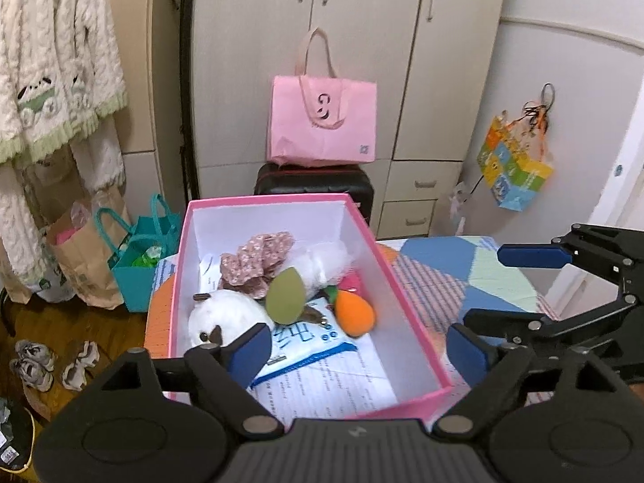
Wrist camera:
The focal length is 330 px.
**Would pulling the teal bag at pixel (x=147, y=228) to the right bring it closer to the centre of the photo?**
yes

**As a diptych made by cutting this image in two, which panel shows the part of the teal bag at pixel (x=147, y=228), left or right?**
left

**If you cut the photo in half but wanted to keep the part of the pink box at pixel (x=216, y=225), which half would you throw away, right or left?**
right

